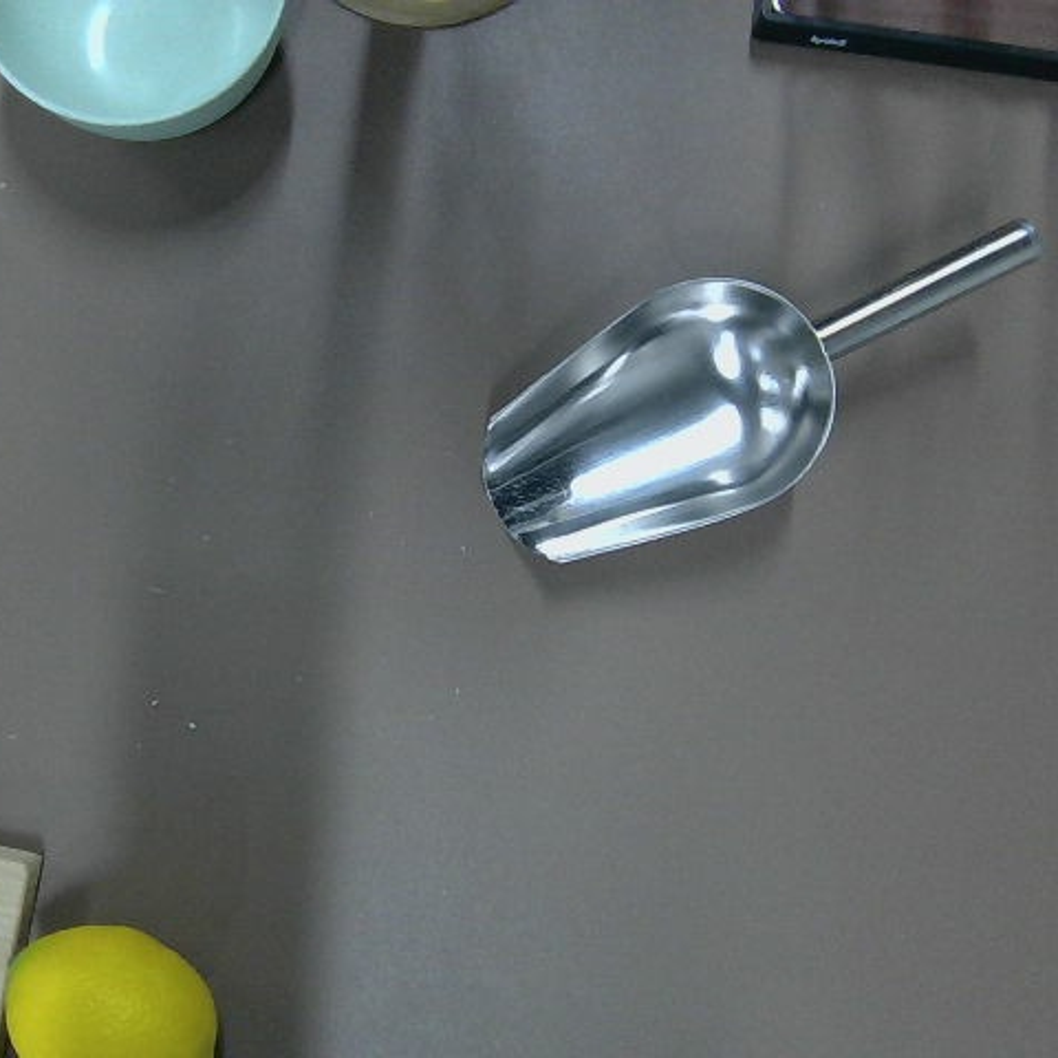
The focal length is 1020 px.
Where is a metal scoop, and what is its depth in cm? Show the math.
Position in the image: (666, 452)
Edge pixels: (485, 488), (938, 308)
Size in pixels = √((938 − 485)² + (488 − 308)²) = 487 px
True size ≈ 20.3 cm
Depth = focal length × true size / size in pixels = 1020 × 20.3 / 487 = 42.5 cm
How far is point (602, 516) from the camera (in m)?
0.438
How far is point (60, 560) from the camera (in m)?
0.460
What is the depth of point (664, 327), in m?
0.430
